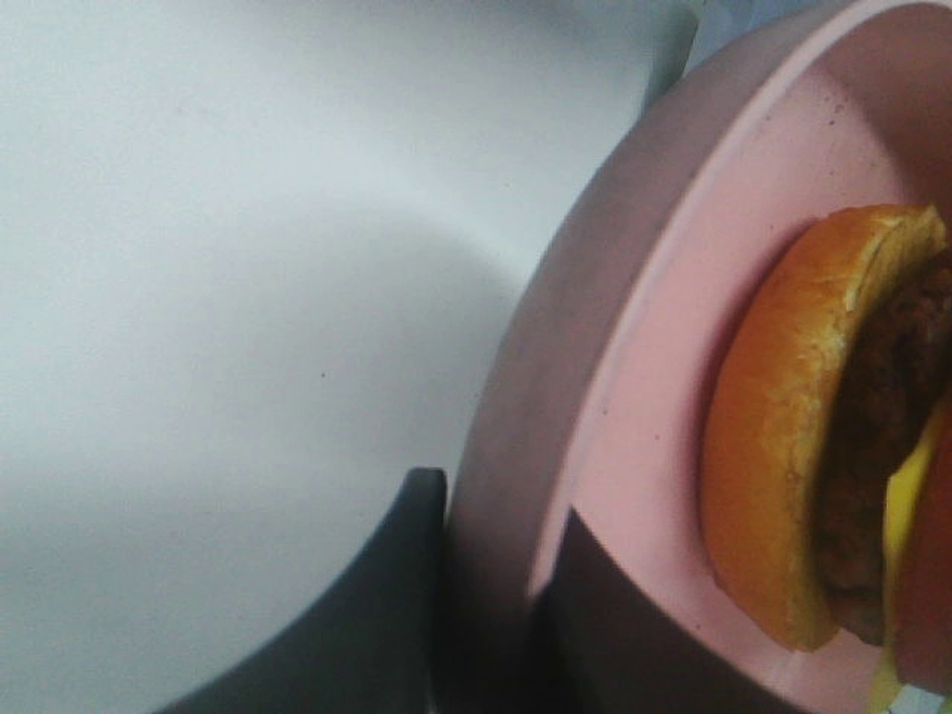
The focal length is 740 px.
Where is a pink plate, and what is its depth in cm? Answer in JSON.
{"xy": [821, 115], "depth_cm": 14.4}
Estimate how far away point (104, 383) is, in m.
0.207
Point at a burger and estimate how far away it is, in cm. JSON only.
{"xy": [827, 446], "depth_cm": 13.7}
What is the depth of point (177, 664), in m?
0.234
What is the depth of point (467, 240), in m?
0.302
